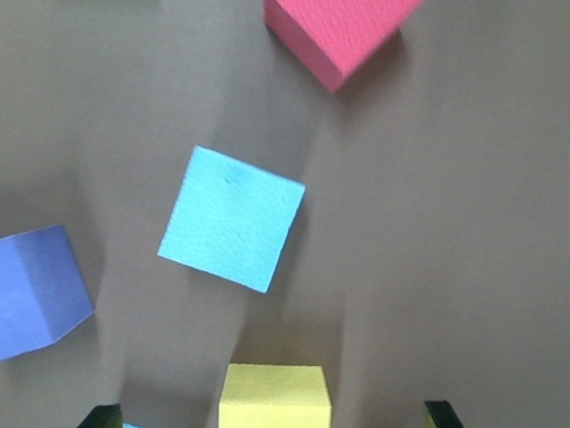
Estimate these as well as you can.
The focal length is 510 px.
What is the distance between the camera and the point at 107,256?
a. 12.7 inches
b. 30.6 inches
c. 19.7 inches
a
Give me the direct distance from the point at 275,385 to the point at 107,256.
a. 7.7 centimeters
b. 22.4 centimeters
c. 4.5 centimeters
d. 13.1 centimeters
d
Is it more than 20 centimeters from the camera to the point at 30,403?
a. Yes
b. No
a
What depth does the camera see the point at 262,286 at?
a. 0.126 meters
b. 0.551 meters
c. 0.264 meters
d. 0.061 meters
c
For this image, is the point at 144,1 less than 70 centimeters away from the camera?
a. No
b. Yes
b
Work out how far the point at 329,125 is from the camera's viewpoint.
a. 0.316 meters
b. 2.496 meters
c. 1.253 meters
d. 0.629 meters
a
